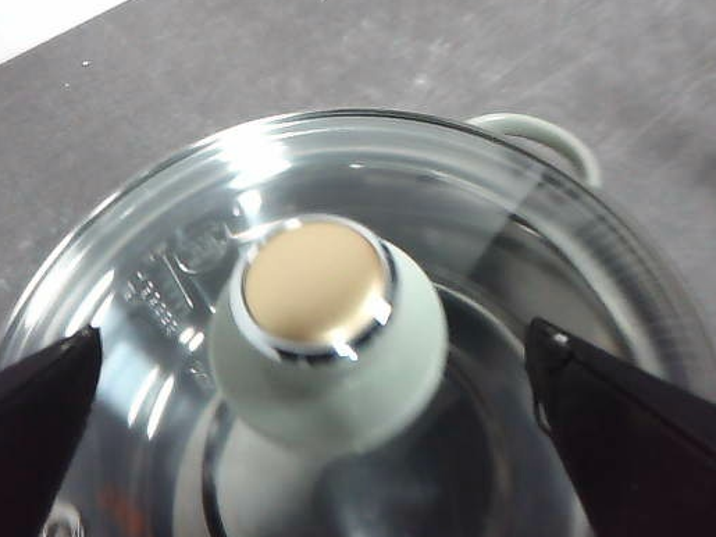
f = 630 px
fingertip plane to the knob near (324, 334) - 3 cm
